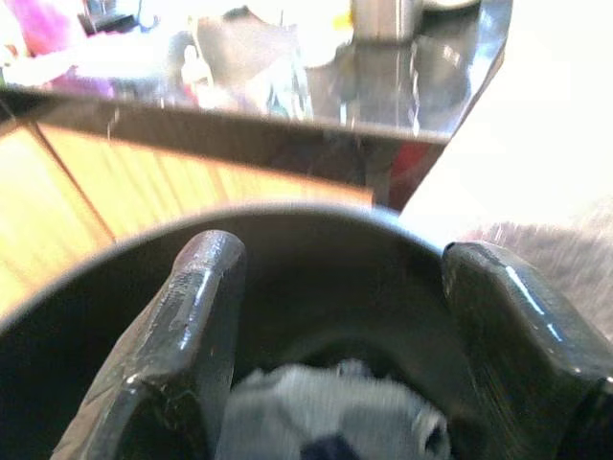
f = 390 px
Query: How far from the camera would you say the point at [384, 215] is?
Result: 207 millimeters
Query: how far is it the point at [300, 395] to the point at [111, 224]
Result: 874 millimeters
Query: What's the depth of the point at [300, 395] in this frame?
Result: 304 millimeters
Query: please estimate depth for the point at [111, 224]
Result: 1004 millimeters
